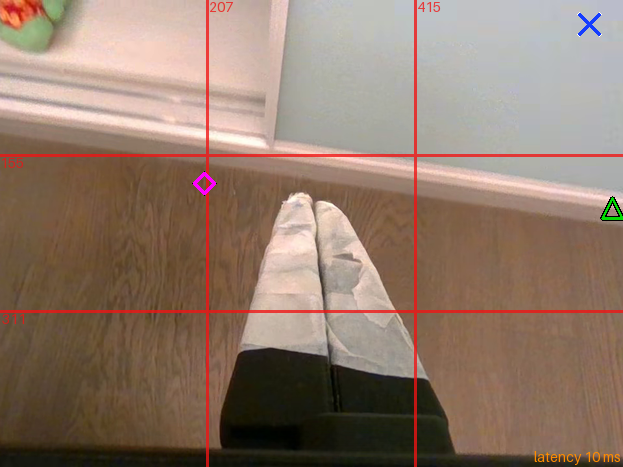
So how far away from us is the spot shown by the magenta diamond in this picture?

0.743 m

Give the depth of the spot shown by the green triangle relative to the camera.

0.793 m

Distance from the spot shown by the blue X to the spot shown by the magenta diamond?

0.571 m

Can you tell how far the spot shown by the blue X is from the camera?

0.443 m

